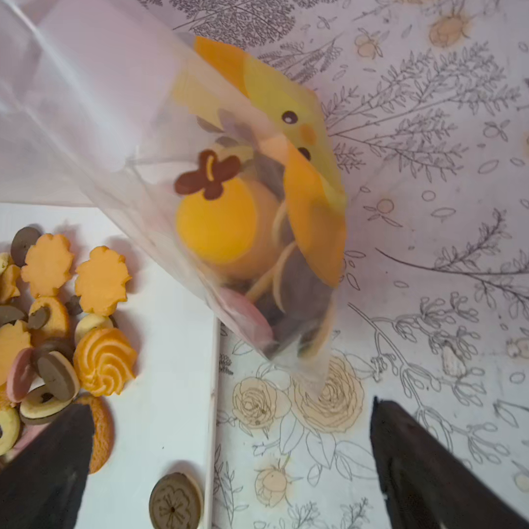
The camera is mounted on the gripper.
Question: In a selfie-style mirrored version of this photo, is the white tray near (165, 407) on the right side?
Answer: yes

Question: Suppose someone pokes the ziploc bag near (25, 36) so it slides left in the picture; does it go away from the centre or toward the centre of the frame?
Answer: away from the centre

